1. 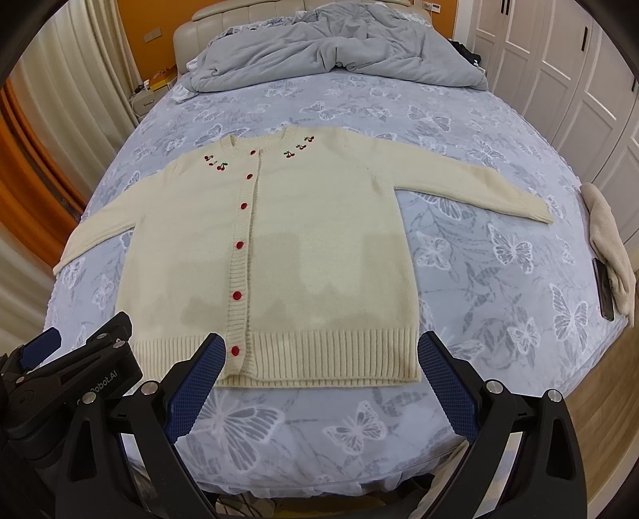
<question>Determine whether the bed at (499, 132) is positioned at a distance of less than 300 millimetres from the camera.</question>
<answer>Nope.</answer>
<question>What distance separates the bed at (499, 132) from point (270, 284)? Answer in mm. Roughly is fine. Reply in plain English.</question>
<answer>In the real scene, the bed at (499, 132) and point (270, 284) are separated by 859 millimetres, point to point.</answer>
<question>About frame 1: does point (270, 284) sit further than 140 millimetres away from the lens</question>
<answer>Yep.</answer>
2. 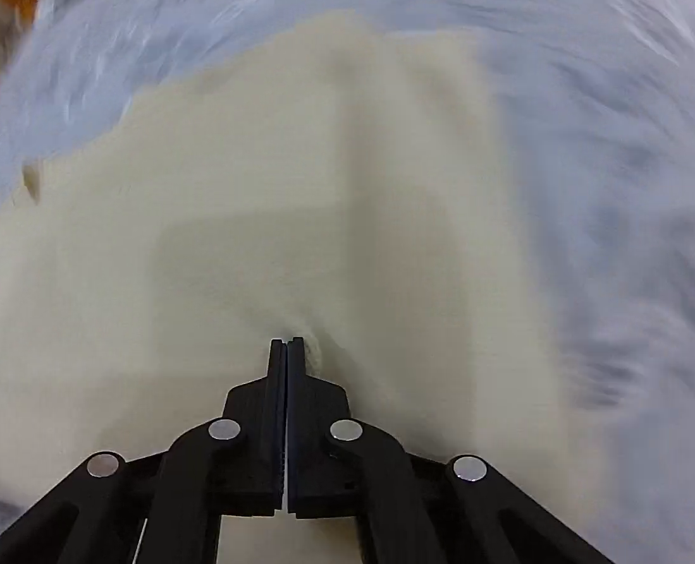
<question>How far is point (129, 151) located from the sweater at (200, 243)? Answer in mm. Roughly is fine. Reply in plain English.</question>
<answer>Measured point to point, point (129, 151) and the sweater at (200, 243) are 98 millimetres apart.</answer>
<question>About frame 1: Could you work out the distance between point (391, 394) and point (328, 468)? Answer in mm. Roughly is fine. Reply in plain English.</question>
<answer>distance from point (391, 394) to point (328, 468) is roughly 125 millimetres</answer>
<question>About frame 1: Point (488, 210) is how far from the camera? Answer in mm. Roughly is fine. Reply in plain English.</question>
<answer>In camera coordinates, point (488, 210) has a depth of 401 millimetres.</answer>
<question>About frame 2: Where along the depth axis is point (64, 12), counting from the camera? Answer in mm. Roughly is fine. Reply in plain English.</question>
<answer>The range from the camera to point (64, 12) is 573 millimetres.</answer>
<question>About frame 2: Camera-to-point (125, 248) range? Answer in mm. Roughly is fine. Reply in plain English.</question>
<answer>The picture puts point (125, 248) at a depth of 172 millimetres.</answer>
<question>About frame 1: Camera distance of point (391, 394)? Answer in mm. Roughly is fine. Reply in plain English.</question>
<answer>The z-distance from the camera to point (391, 394) is 269 millimetres.</answer>
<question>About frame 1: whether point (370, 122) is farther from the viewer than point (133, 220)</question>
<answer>Yep.</answer>
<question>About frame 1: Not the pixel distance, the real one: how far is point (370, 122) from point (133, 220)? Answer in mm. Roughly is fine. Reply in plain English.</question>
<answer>Taking depth into account, point (370, 122) and point (133, 220) are 619 millimetres apart.</answer>
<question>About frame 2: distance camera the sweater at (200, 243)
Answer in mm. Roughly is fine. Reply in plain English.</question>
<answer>The depth of the sweater at (200, 243) is 160 millimetres.</answer>
